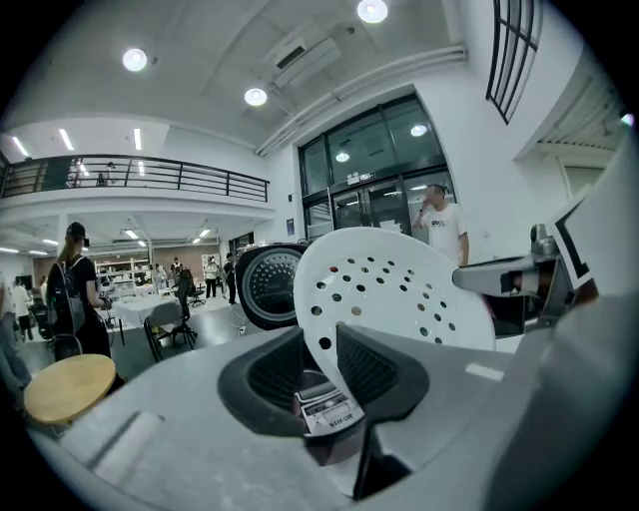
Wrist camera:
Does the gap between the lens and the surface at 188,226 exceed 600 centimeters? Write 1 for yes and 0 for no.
0
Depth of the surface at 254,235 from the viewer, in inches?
207.0 inches.
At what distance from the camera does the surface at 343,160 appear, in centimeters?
333.9 centimeters.
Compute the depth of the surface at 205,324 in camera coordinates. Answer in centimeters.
232.9 centimeters.
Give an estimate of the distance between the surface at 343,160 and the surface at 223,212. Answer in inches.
127.4 inches.
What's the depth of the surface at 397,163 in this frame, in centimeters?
256.1 centimeters.
